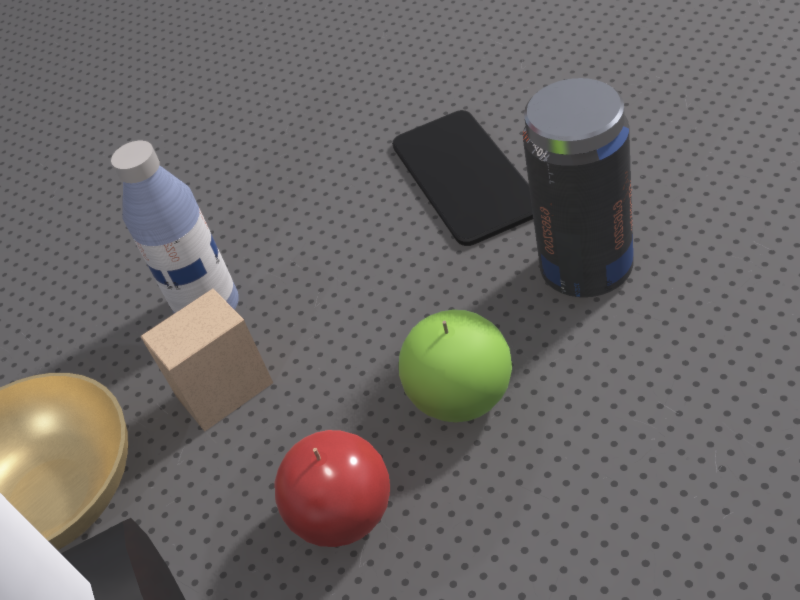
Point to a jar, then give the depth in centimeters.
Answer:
[580,186], 64.7 centimeters

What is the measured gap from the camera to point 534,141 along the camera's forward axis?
2.110 ft

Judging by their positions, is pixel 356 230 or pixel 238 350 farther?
pixel 356 230

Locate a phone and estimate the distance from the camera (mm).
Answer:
[465,177], 835 mm

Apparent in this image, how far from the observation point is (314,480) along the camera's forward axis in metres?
0.594

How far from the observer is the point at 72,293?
2.775 feet

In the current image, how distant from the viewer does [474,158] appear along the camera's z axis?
2.787 feet

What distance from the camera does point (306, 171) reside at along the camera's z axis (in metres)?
0.895

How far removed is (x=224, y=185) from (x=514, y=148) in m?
0.262

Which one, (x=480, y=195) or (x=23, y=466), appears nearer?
(x=23, y=466)

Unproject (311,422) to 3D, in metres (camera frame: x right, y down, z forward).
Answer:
(-0.062, 0.086, 0.705)

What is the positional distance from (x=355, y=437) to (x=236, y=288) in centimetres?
23.7

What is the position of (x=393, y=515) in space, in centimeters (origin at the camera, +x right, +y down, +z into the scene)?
(-0.4, 13.8, 64.2)

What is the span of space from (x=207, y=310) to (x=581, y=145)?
0.277m

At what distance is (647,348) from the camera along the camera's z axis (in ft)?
2.270

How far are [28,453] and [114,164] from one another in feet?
0.725

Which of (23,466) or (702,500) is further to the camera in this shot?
(23,466)

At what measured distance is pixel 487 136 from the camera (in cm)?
86.6

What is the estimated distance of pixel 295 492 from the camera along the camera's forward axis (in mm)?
597
